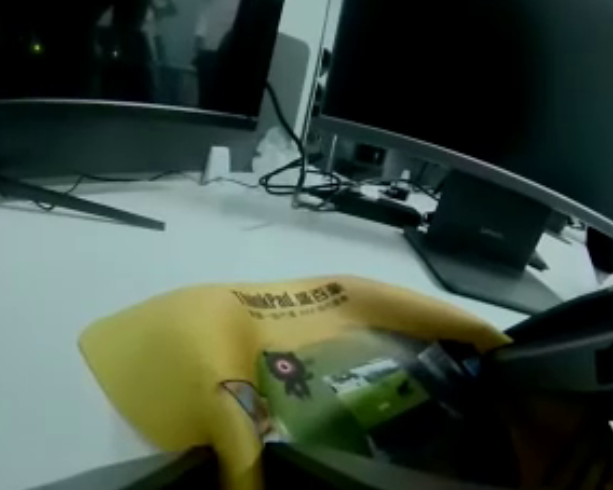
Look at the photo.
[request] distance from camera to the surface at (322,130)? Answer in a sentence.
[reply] The depth of the surface at (322,130) is 0.330 m.
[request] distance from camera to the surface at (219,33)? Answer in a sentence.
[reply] The depth of the surface at (219,33) is 0.303 m.
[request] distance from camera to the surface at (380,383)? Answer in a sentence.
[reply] The depth of the surface at (380,383) is 0.176 m.
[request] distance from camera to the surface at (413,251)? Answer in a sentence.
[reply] The depth of the surface at (413,251) is 0.428 m.
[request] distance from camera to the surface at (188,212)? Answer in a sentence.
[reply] The depth of the surface at (188,212) is 0.353 m.
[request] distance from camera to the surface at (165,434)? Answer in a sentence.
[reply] The depth of the surface at (165,434) is 0.107 m.
